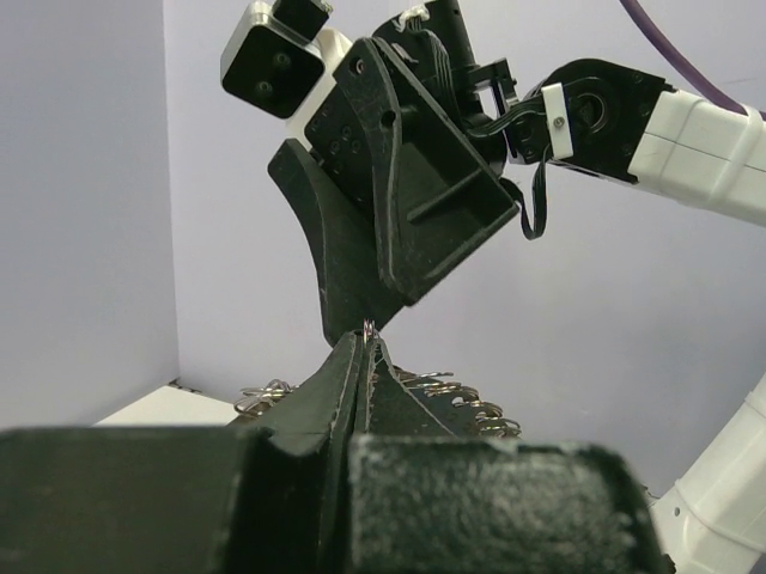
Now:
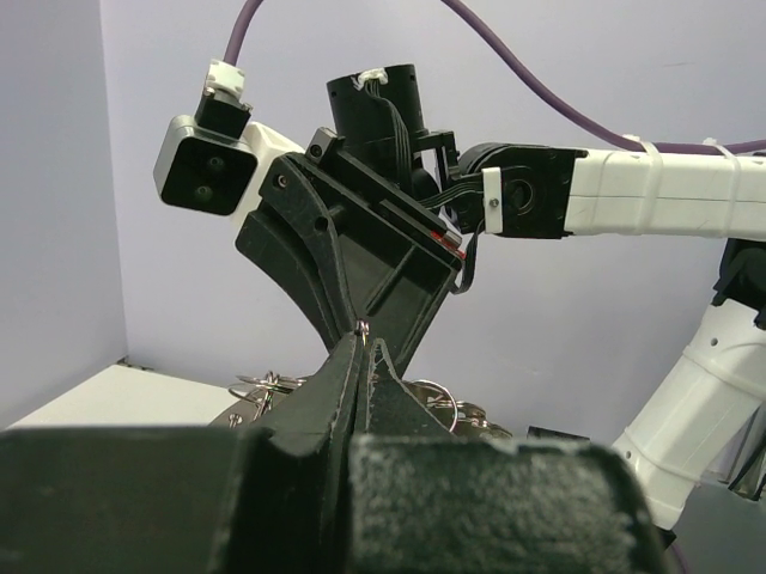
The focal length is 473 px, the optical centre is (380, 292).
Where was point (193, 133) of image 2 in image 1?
moved
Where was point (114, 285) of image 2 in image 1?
[168, 308]
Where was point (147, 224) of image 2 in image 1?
[200, 251]
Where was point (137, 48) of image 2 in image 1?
[195, 88]
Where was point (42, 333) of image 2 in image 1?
[98, 352]
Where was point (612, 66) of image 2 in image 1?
hidden
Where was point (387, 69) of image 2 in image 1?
moved
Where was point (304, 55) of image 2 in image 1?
hidden
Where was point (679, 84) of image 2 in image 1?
[743, 102]
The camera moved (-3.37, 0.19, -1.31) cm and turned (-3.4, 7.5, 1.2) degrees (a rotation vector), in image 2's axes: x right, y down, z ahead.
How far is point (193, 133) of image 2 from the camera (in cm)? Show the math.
Match in image 1: it moved, so can't triangulate
Estimated depth ≈ 22.7 cm
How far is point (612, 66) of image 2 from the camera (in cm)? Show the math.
Match in image 1: hidden, so can't triangulate
Estimated depth ≈ 58.0 cm
